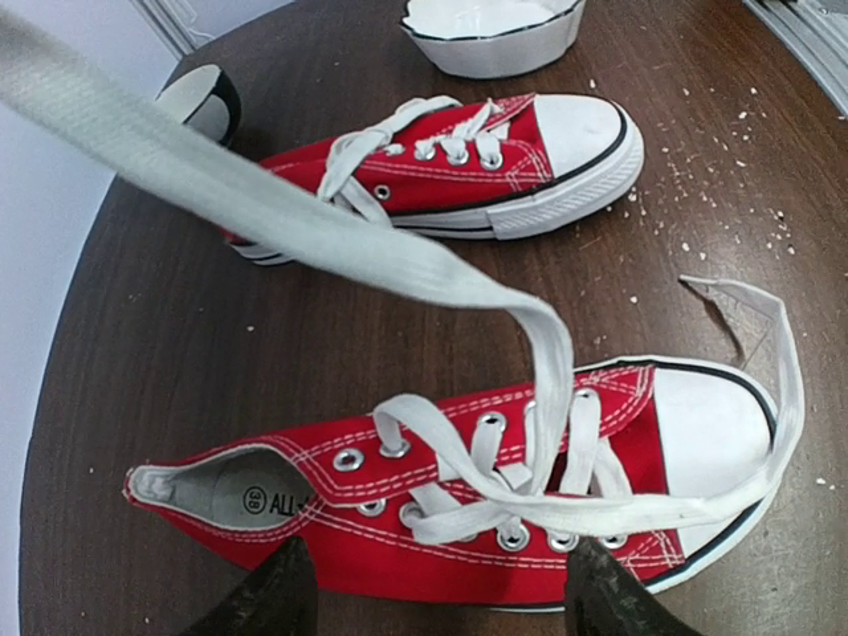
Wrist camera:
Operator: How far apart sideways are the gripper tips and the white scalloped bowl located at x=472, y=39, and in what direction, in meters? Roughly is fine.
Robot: 0.02 m to the right
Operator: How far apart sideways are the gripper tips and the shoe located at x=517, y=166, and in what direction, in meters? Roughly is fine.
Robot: 0.03 m to the right
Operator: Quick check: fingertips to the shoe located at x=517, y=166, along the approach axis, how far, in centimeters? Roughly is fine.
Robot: ~14 cm
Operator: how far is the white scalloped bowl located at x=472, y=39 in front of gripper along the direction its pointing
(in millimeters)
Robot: ~235 mm
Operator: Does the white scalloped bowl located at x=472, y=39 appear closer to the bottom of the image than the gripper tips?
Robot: no
